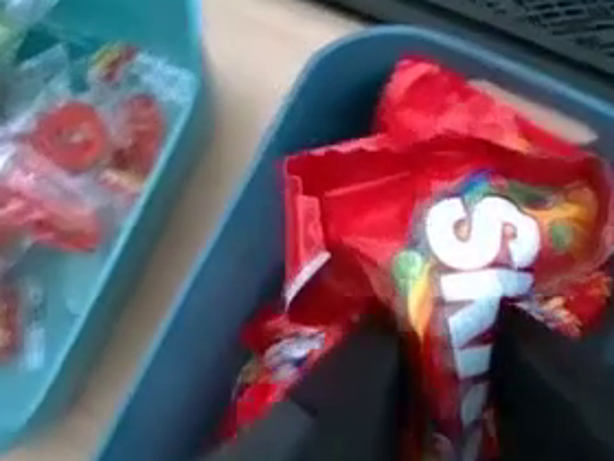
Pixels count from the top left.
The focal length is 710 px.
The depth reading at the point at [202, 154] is 31.3cm.
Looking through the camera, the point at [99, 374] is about 29.9cm away.
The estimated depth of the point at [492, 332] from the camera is 10.1cm.
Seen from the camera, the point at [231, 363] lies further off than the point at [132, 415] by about 4.8cm.
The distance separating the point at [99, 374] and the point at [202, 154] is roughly 10.0cm.
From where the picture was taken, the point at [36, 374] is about 29.9cm away.
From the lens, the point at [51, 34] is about 31.6cm away.
